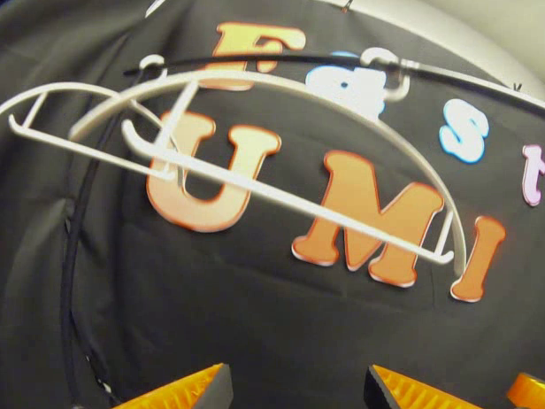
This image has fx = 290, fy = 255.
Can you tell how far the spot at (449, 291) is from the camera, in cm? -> 60.7 cm
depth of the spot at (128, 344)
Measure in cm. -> 68.5 cm
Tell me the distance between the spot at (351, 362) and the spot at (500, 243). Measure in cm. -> 55.8 cm
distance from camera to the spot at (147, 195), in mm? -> 681 mm
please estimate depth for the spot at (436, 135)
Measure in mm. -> 674 mm
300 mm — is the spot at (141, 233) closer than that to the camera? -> nope
